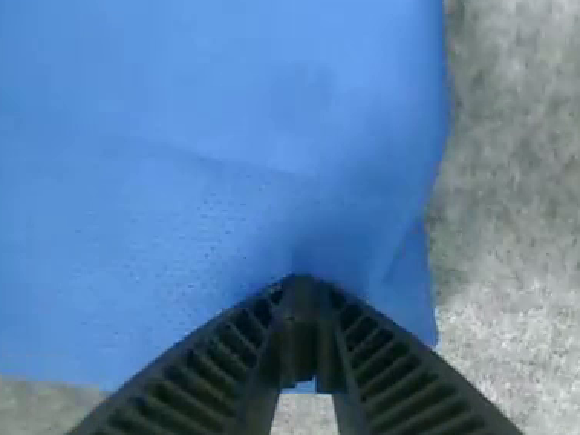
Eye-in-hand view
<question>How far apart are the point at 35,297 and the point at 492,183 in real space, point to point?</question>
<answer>4 in</answer>
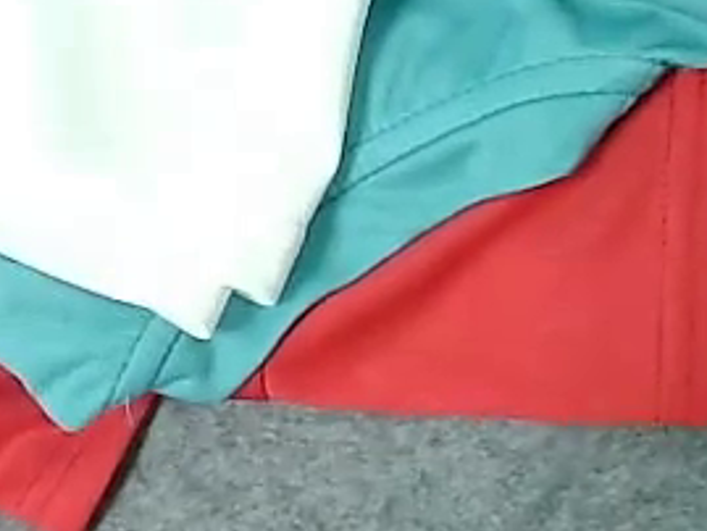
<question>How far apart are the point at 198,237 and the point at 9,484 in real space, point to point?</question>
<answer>3 in</answer>
